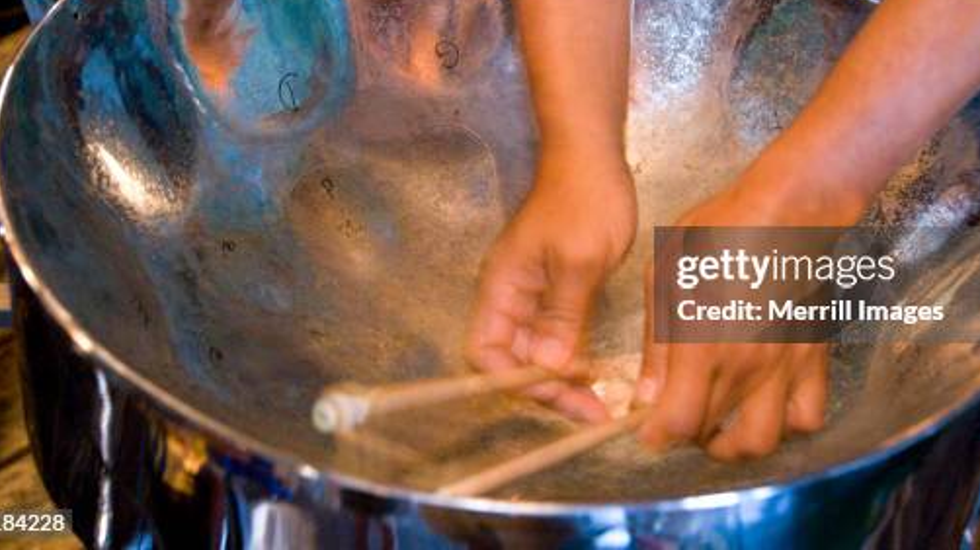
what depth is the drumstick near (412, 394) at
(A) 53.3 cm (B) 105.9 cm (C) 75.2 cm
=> B
